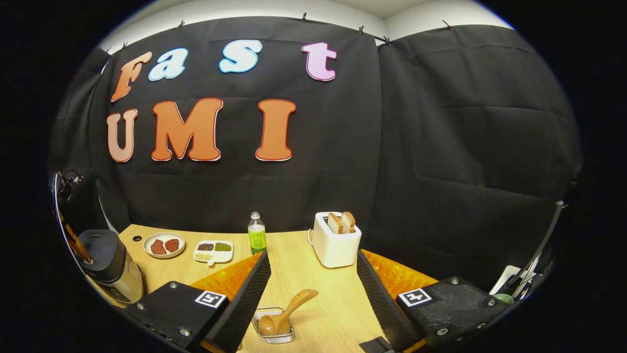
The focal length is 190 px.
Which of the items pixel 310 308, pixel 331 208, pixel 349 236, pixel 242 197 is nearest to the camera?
pixel 310 308

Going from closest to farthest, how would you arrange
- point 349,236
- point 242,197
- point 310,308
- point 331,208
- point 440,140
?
point 310,308 → point 349,236 → point 440,140 → point 242,197 → point 331,208

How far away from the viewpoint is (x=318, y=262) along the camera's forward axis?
22.99 inches

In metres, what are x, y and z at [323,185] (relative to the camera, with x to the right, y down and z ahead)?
(0.048, 0.050, 0.882)

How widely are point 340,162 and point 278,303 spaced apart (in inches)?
28.93

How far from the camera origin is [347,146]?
88.1 cm

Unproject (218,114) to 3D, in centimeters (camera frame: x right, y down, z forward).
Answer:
(-41.1, -30.0, 66.5)

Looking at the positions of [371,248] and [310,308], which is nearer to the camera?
[310,308]

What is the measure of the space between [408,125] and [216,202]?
1.007 meters

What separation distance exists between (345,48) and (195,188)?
3.802ft

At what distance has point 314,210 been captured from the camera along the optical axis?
0.895 metres

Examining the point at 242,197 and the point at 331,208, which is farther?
the point at 331,208

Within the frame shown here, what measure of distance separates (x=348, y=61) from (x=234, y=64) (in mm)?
607

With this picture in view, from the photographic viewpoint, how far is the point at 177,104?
577 millimetres

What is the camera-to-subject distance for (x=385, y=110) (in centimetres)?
89.1

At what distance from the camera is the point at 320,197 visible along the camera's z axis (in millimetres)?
891

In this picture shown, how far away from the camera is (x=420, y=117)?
2.314 feet

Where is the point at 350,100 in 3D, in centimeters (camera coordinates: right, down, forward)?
(19.1, -44.3, 84.5)

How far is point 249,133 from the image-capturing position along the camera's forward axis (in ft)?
2.398

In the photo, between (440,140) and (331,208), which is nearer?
(440,140)

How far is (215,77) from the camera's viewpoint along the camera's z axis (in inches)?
24.17

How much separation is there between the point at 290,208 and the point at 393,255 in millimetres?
612

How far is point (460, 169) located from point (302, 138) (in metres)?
0.707
